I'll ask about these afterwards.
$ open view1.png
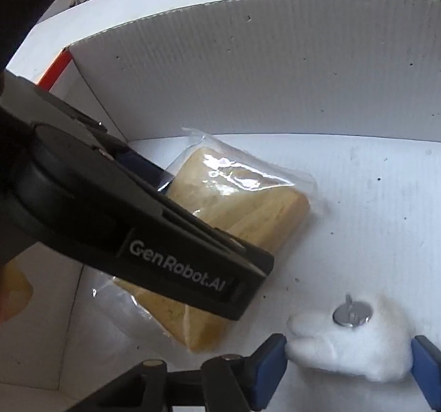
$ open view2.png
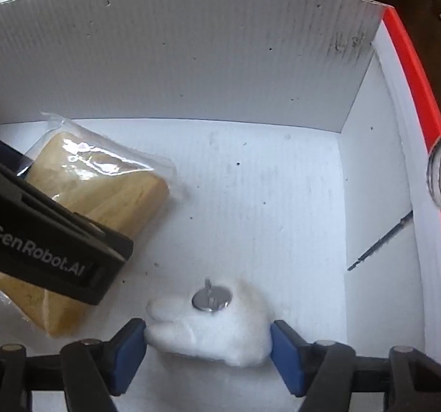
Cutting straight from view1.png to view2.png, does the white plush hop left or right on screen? left
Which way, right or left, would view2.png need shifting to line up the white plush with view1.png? right
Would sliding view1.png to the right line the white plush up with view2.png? no
